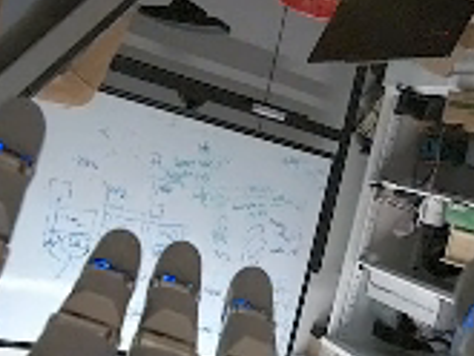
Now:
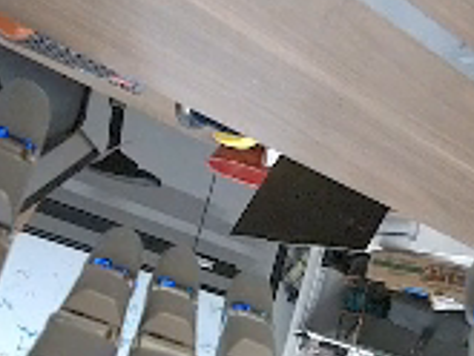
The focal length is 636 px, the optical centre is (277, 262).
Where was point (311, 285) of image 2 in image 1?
[385, 134]
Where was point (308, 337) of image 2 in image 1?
[383, 187]
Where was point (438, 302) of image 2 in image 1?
out of view
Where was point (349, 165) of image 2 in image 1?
out of view
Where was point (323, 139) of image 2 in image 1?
out of view
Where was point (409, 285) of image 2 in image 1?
out of view
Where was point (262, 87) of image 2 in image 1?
out of view
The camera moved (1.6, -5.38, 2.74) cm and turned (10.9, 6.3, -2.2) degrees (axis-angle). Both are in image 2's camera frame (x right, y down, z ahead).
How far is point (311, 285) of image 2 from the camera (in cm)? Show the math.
In image 1: (385, 134)
Lens distortion: small, but non-square pixels can throw off triangulation
Estimated depth ≈ 248.8 cm
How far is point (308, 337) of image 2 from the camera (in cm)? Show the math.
In image 1: (383, 187)
Lens distortion: small, but non-square pixels can throw off triangulation
Estimated depth ≈ 246.5 cm
